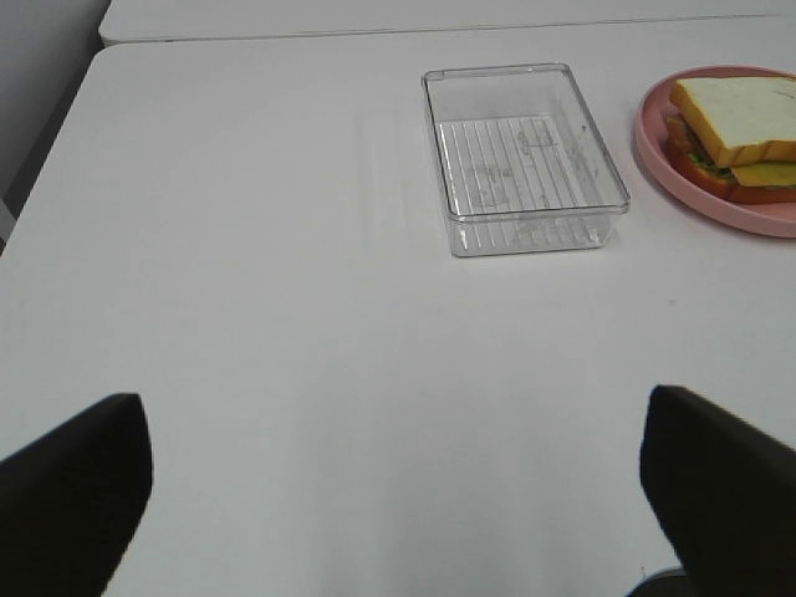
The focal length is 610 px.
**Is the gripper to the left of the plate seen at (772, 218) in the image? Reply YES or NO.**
YES

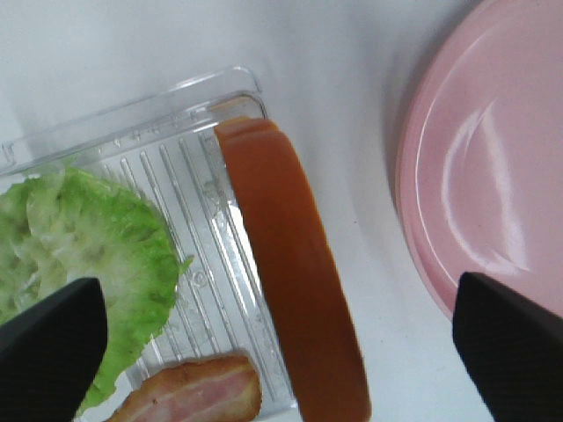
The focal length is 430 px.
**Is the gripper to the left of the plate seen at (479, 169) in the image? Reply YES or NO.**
YES

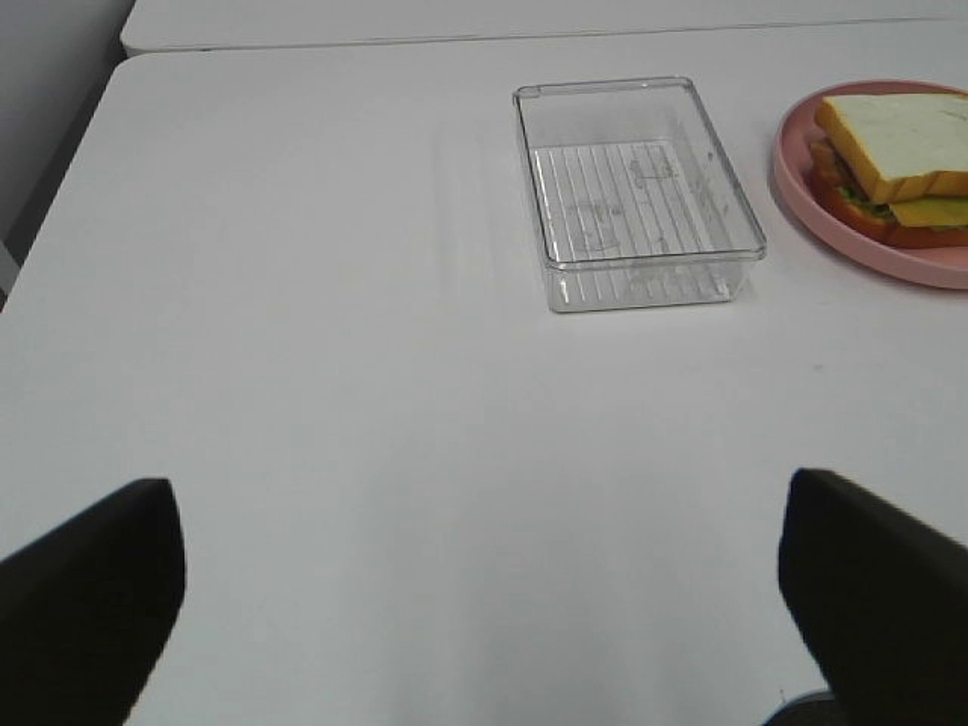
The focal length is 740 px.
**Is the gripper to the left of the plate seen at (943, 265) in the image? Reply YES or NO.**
YES

